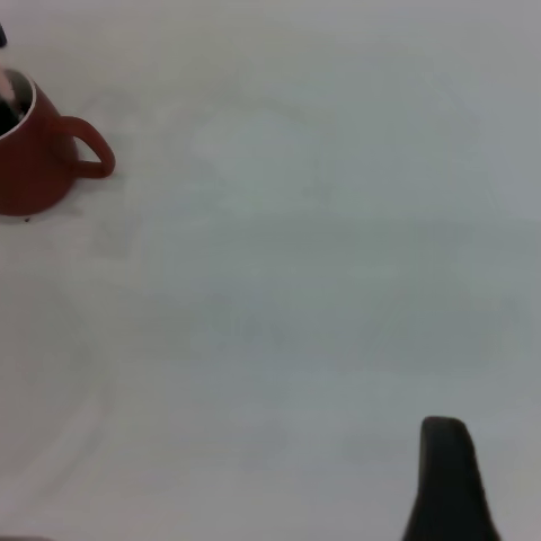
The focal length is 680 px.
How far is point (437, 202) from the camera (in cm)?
57.6
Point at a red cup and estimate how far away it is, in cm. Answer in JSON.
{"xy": [19, 169], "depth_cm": 51.8}
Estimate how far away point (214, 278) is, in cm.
53.6
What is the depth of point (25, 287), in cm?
53.0
